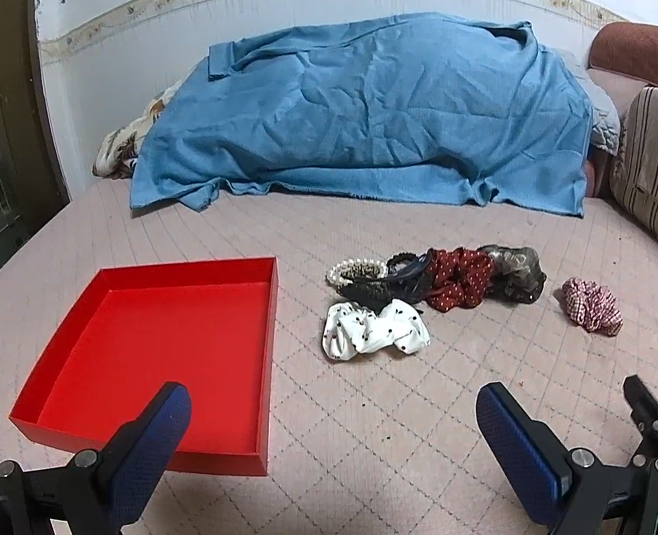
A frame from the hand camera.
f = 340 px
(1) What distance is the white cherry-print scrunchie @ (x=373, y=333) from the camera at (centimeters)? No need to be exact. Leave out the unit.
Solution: 26
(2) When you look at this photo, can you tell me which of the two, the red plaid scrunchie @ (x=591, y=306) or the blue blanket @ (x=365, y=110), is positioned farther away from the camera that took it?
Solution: blue blanket
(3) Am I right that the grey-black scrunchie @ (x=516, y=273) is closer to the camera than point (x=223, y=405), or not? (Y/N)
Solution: N
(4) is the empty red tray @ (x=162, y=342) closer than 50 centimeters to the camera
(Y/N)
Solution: Y
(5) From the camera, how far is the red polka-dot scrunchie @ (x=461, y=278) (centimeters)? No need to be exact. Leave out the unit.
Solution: 33
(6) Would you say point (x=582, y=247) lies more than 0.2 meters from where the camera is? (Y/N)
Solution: Y
